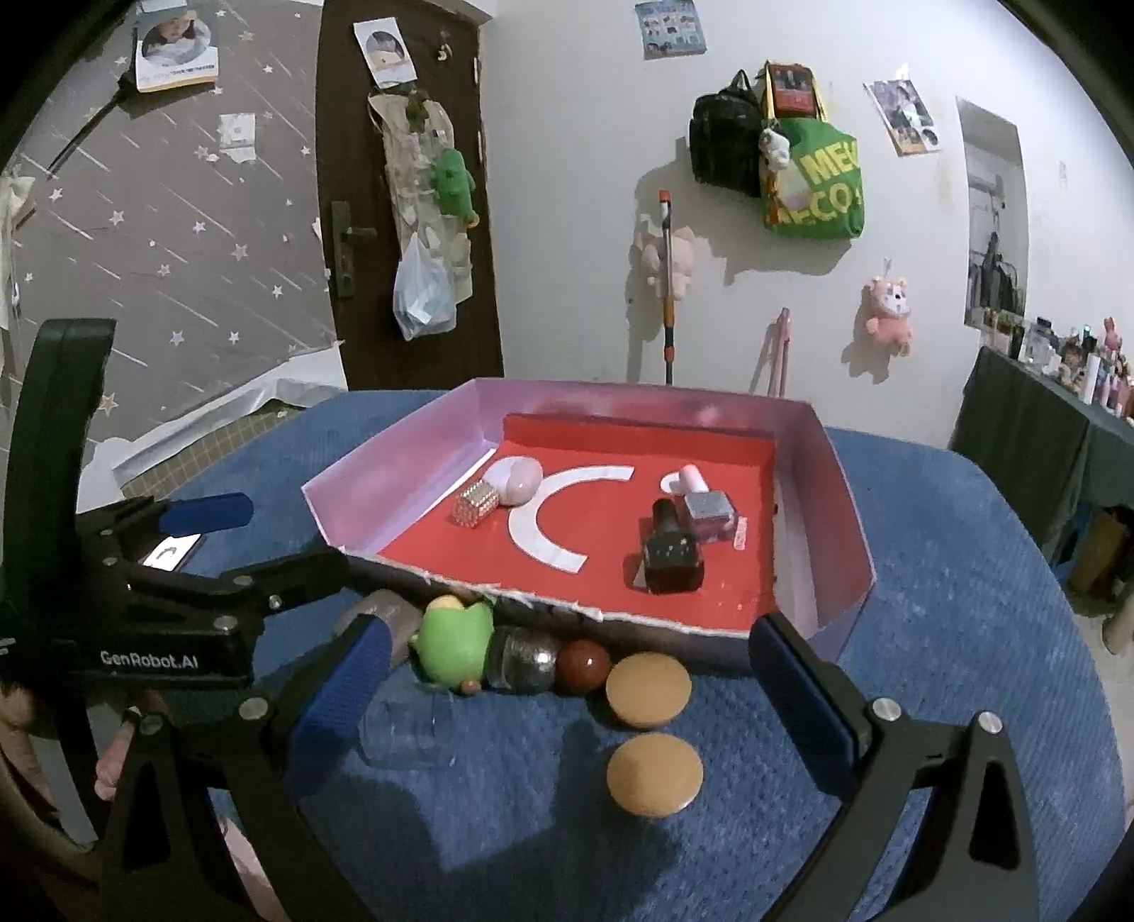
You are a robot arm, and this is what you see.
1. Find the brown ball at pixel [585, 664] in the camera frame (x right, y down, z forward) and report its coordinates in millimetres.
(8, 78, 186)
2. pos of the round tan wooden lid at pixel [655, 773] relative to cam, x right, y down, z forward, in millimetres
(34, 108, 140)
